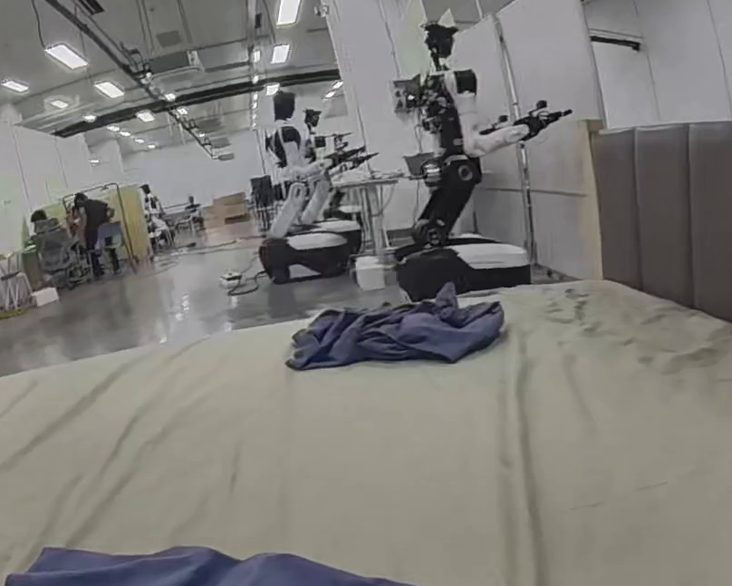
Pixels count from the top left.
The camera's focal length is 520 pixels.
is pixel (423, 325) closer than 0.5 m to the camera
No.
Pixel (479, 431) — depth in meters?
Roughly 0.54 m from the viewpoint.
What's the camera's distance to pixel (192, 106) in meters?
Around 7.65 m.
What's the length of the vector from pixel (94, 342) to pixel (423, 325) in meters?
About 3.23 m.
